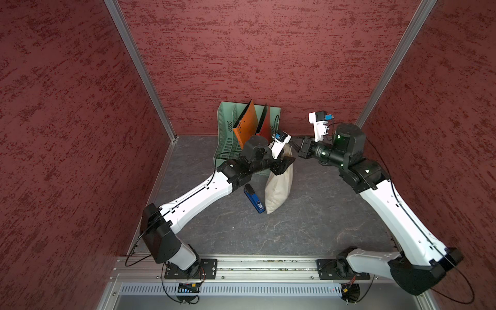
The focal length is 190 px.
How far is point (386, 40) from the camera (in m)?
0.823
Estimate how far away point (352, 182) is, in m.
0.460
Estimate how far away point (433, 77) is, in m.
0.709
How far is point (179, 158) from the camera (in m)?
1.133
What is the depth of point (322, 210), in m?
0.920
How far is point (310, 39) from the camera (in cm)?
81.2
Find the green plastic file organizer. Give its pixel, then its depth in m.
(228, 114), 1.050 m
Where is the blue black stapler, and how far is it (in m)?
(253, 198), 0.913 m
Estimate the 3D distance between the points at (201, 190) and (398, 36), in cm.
102.7
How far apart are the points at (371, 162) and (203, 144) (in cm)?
96.4
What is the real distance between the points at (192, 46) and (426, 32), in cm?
95.8
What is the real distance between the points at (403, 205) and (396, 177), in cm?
57.4
